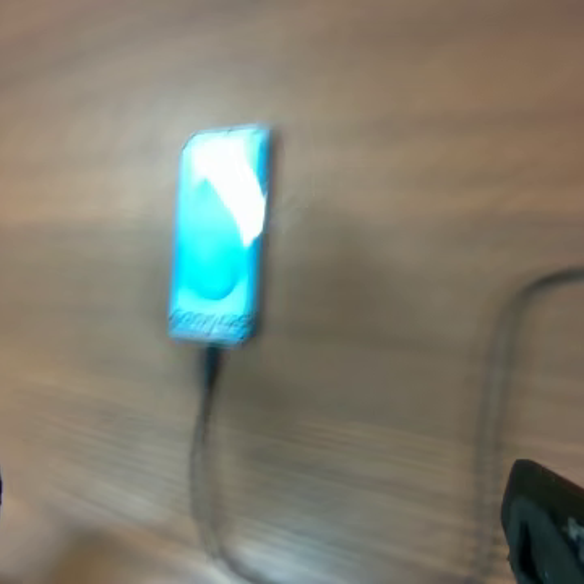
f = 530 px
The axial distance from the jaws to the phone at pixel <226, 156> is 30.5 centimeters.
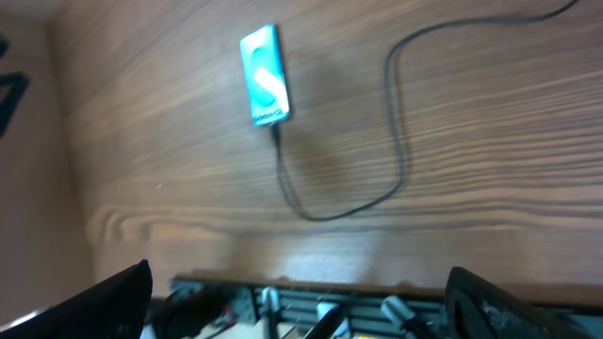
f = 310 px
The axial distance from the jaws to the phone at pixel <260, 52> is 43.3 centimeters.
